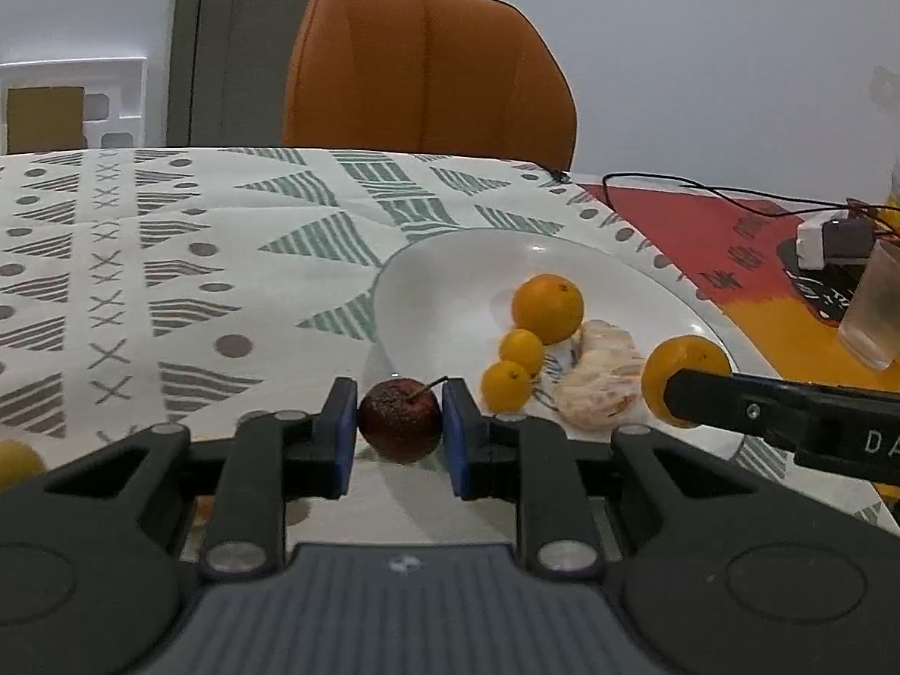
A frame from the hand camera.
Making a collage where they overlap and the real depth order is kept, which of the yellow fruit located at (549, 307) or the dark red fruit located at (397, 416) goes in front? The dark red fruit
Reading the image from its right edge, does the yellow fruit located at (549, 307) come later than the yellow-green fruit located at (10, 461)? No
If this photo were flipped top-to-bottom, which side of the yellow-green fruit located at (10, 461) would the yellow fruit located at (549, 307) be on: right or left? Right
With y measured upward from the image's bottom edge, is the y of the dark red fruit located at (397, 416) greater than the y of the yellow fruit located at (549, 307)? No
If the picture were flipped upside down, would the dark red fruit located at (397, 416) be above the yellow fruit located at (549, 307)? Yes
